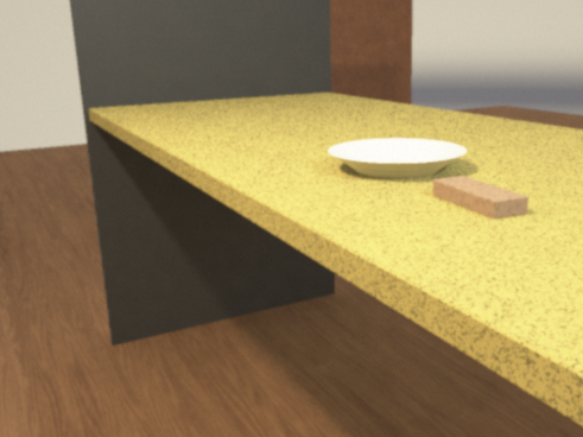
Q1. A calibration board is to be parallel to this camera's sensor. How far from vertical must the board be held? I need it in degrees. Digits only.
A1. 16

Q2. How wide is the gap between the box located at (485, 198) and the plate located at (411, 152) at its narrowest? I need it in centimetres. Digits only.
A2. 5.1

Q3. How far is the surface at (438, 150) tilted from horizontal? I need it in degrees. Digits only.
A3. 34

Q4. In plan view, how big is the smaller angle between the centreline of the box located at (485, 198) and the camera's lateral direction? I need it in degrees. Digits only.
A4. 69

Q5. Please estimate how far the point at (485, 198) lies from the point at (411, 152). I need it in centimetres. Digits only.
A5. 27.4

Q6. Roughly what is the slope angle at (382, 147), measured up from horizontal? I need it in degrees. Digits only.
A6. 33

